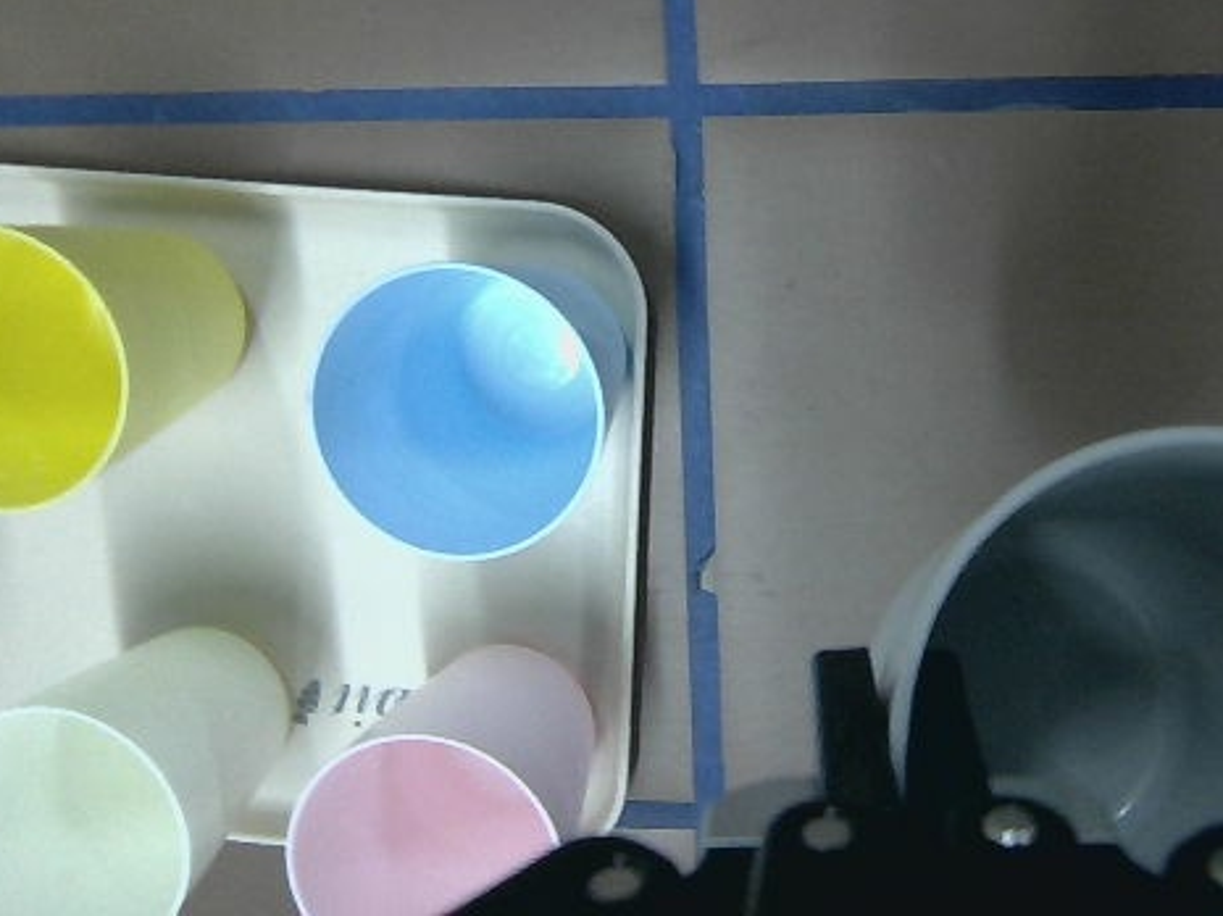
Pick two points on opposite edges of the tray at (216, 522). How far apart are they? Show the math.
Physical size ≈ 22.3 cm
Edges: (271, 843), (297, 188)
Apparent size = √((297 - 271)² + (843 - 188)²) = 656 px
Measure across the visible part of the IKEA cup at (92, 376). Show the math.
Physical size ≈ 6.8 cm
Edges: (92, 227), (92, 475)
Apparent size = 475 - 227 = 248 px
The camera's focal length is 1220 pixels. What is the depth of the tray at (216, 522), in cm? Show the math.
Depth = focal length × physical size / apparent size = 1220 × 22.3 / 656 = 41.5 cm
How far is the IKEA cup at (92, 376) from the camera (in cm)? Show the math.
Depth = focal length × physical size / apparent size = 1220 × 6.8 / 248 = 33.5 cm
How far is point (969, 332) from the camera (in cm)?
38.5
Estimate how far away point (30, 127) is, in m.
0.394
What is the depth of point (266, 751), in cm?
39.3
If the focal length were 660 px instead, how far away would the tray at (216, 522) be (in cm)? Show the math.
Depth = focal length × physical size / apparent size = 660 × 22.3 / 656 = 22.4 cm
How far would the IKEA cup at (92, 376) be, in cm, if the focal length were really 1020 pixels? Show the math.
Depth = focal length × physical size / apparent size = 1020 × 6.8 / 248 = 28.0 cm
